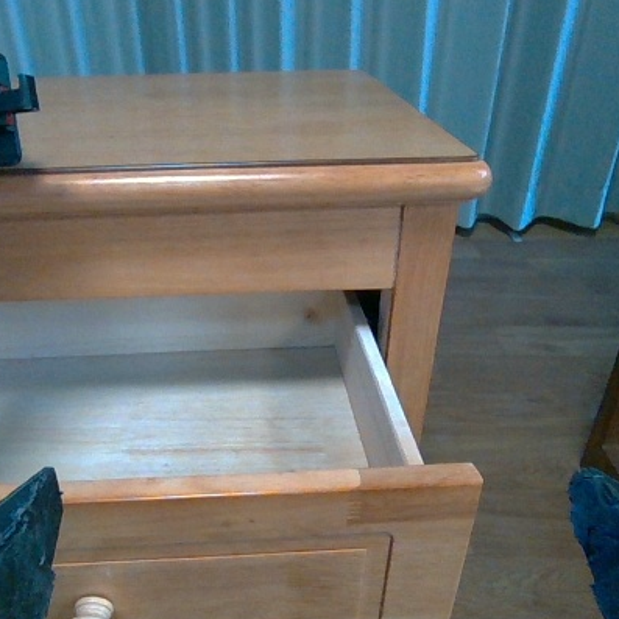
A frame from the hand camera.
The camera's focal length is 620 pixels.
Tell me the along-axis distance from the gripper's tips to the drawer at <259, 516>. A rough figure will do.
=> approx. 0.13 m
